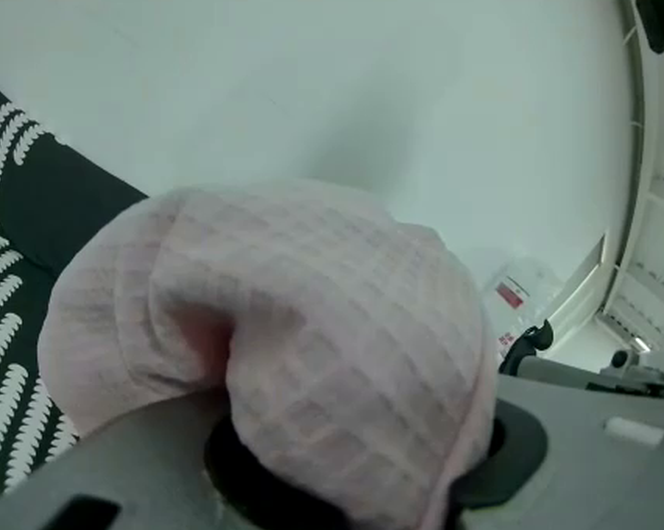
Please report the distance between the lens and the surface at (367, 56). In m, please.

0.449 m.

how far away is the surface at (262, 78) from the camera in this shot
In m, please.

0.439 m.

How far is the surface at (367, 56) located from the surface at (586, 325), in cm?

631.6 cm.

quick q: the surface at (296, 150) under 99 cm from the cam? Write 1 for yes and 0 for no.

1

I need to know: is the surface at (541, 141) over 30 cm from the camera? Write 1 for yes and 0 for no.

1

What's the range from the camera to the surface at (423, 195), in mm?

711 mm.

